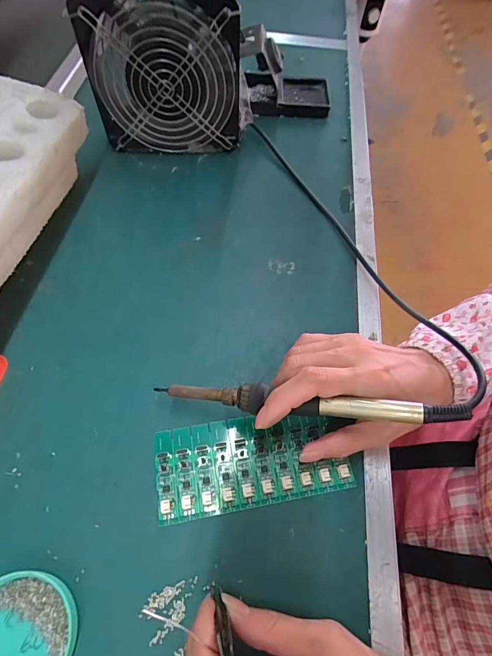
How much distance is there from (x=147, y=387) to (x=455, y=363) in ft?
0.782

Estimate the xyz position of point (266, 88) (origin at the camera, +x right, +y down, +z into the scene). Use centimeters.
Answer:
(2.8, -32.5, 49.9)

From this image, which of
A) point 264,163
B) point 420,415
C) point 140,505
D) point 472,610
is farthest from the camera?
point 264,163

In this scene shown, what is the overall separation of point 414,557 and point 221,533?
0.669 ft

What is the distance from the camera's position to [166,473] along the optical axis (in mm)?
262

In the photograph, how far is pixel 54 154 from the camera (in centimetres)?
32.1

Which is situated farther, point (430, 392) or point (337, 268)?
point (337, 268)

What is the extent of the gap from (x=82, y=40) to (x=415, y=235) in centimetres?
144.9

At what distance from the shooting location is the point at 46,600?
0.218 meters

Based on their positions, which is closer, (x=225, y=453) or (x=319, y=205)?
(x=225, y=453)

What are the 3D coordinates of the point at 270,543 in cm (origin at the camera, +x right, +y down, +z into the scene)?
(1.6, 14.4, 24.5)

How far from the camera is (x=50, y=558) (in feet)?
0.769

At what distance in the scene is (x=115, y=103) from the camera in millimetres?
382

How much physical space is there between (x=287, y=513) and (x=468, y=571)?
0.609ft

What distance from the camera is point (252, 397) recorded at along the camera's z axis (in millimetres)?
247

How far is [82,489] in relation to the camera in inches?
10.11

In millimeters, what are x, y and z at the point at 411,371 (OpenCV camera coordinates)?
(117, 31, 259)

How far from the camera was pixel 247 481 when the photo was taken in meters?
0.261

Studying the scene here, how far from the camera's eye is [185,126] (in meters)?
0.405

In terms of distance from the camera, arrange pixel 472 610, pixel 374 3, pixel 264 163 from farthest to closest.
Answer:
pixel 374 3
pixel 264 163
pixel 472 610

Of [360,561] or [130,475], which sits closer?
[360,561]

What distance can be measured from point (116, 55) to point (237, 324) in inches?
10.86

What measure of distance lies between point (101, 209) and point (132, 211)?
0.032 meters
